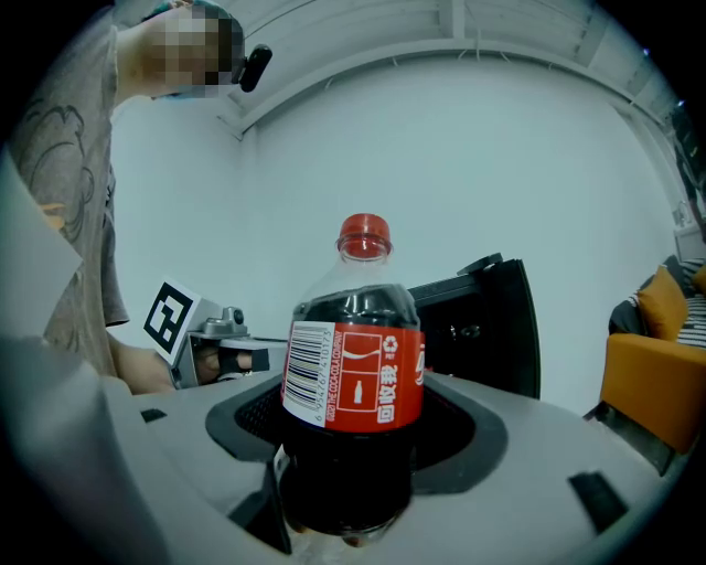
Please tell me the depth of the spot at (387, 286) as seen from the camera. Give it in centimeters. 8.8
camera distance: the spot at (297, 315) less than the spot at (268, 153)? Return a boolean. true
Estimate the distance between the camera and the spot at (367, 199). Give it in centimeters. 71.1
